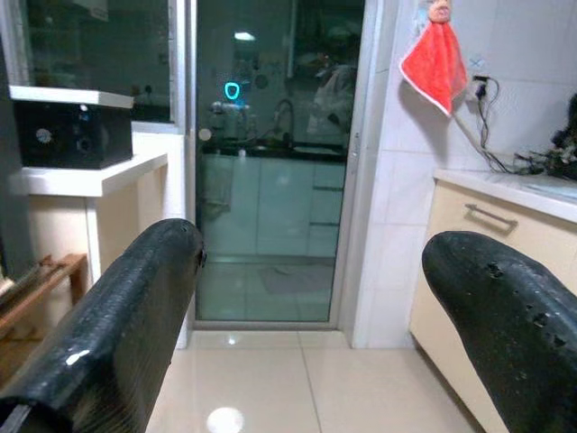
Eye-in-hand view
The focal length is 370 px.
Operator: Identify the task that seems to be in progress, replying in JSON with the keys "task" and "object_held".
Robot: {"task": "unclear; the gripper is open and facing a room, with no manipulation visible", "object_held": null}
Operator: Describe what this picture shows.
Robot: Two black gripper fingers reach into a tiled room with a closed glass sliding door ahead, a red cloth hanging on the wall, and counters on both sides.
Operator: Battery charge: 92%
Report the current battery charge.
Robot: The battery charge is 92%.
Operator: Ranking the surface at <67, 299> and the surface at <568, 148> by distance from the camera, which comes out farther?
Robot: The surface at <568, 148>.
